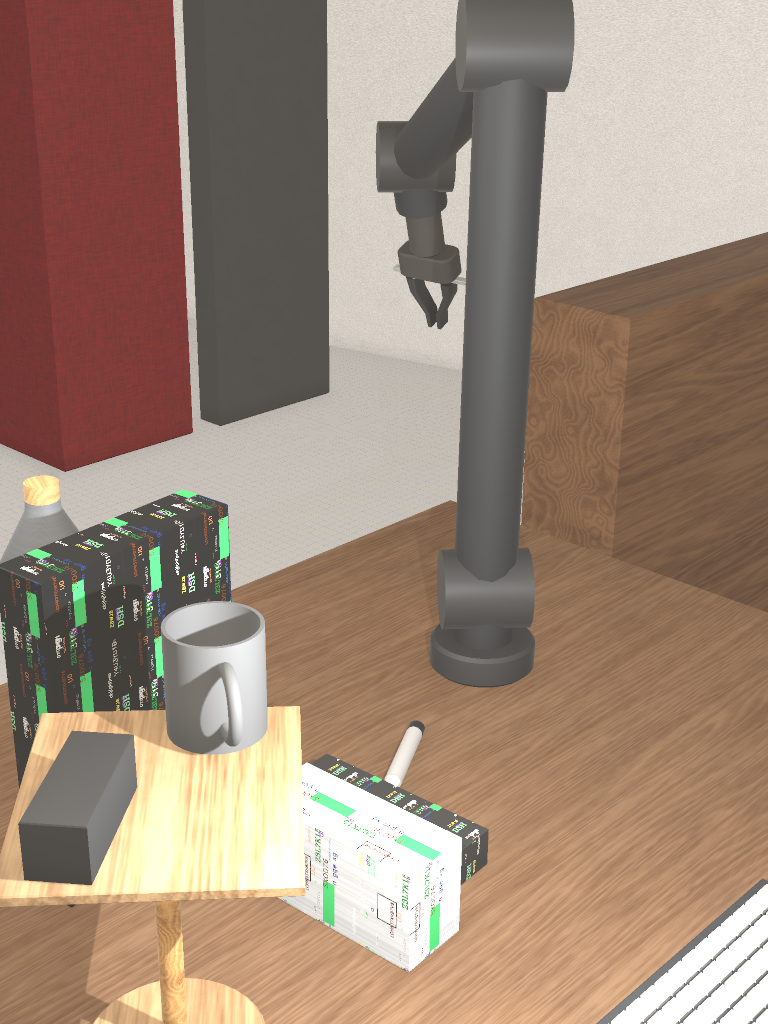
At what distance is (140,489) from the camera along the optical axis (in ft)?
12.215

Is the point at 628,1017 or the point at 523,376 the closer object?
the point at 628,1017

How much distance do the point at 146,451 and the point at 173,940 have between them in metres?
3.075

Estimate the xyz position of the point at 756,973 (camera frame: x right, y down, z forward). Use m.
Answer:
(0.287, 0.355, 1.093)

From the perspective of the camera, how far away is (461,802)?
132.9 centimetres

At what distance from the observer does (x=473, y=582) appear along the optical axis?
4.915ft

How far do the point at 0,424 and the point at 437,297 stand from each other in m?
1.500

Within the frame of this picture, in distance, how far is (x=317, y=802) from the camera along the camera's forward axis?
116.7cm

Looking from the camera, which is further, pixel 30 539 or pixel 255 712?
pixel 30 539

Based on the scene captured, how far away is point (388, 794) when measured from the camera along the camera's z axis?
4.181ft

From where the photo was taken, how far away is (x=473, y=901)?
47.09 inches

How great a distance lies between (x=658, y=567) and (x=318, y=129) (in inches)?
85.41

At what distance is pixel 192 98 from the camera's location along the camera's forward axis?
3.864 metres

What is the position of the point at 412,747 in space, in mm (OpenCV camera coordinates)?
(28, 231, 1391)

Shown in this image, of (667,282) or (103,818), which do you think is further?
(667,282)

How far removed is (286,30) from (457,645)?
2856mm

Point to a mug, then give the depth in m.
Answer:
(215, 678), 0.971 m

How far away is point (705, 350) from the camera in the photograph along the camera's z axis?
93.99 inches
